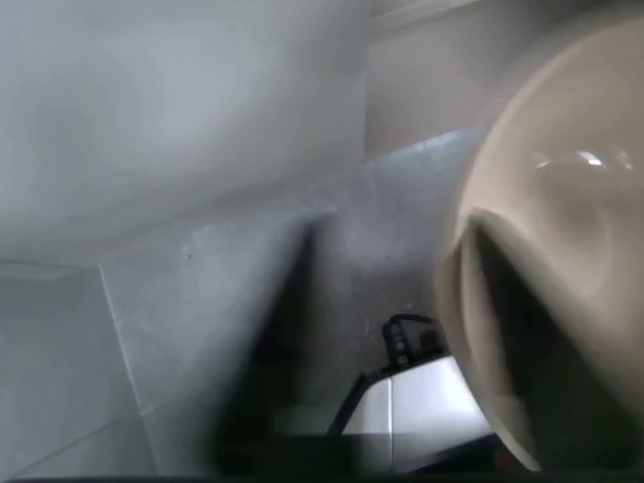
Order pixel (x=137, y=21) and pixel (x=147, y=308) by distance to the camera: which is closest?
pixel (x=137, y=21)
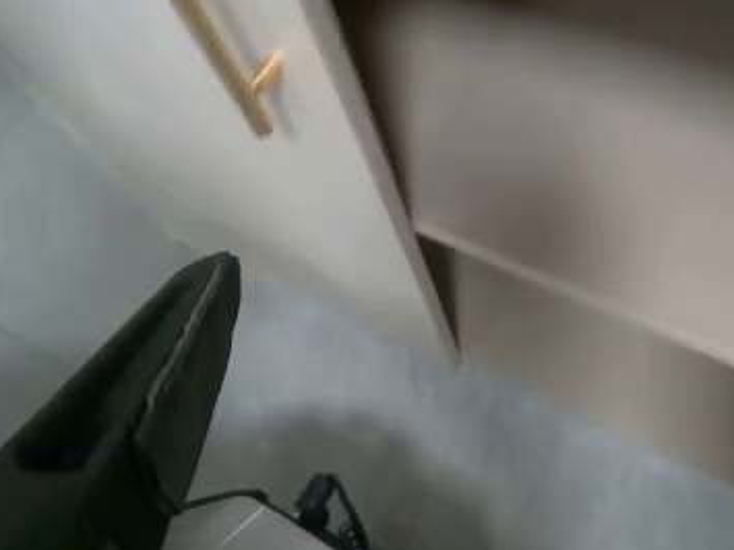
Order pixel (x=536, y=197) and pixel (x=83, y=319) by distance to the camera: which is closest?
pixel (x=536, y=197)
